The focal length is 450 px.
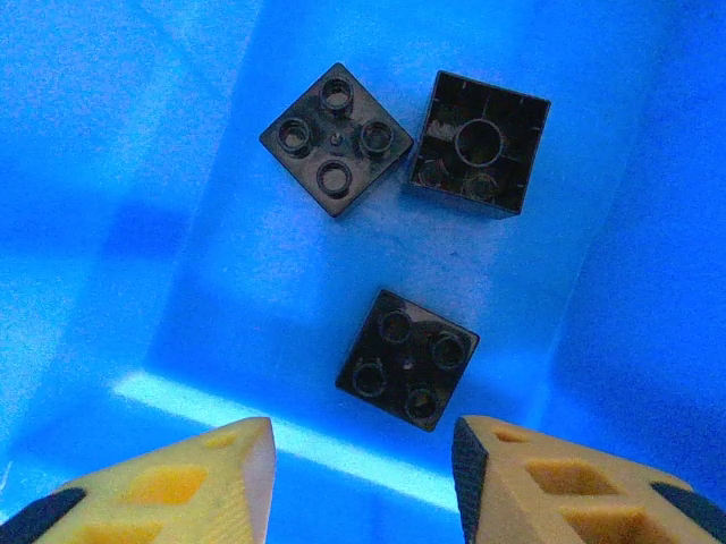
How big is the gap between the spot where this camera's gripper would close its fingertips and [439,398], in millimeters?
42

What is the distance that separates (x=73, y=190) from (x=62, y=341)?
3.7 centimetres

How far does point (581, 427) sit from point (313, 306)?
3.31 inches

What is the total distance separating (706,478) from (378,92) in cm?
12.6

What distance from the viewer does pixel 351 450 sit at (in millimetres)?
144

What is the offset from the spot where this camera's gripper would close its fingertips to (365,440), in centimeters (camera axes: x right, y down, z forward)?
(0.1, 1.9, 5.2)

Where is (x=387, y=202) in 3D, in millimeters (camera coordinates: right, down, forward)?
(9, -23, 142)

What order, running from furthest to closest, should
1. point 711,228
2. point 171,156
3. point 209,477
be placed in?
point 171,156
point 711,228
point 209,477

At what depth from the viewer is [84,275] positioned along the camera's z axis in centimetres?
10.9

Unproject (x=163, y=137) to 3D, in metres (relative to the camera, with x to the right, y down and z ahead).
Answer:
(-0.053, -0.037, 0.121)

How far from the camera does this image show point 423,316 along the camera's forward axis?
5.14 inches

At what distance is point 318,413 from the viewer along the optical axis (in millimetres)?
145

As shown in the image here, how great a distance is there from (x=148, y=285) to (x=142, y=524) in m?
0.09

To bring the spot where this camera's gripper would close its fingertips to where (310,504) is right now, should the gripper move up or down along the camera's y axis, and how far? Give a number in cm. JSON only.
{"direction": "down", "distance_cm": 2.6}

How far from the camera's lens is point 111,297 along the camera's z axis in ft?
0.40

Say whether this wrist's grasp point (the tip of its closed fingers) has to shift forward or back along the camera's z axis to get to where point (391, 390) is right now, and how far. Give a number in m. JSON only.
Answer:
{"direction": "forward", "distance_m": 0.037}

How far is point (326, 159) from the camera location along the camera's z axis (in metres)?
0.12

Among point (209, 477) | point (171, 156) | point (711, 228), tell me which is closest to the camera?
point (209, 477)

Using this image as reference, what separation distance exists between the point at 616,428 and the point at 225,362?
0.367 ft

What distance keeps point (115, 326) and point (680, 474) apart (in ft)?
0.45

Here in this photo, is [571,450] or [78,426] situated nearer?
[571,450]

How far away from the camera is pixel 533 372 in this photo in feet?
0.47

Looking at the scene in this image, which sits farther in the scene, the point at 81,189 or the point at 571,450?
the point at 81,189

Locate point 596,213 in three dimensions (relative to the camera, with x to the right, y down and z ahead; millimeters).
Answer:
(76, -19, 141)

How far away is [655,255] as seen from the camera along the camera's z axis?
0.11 m

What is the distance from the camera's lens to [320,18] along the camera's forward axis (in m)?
0.14
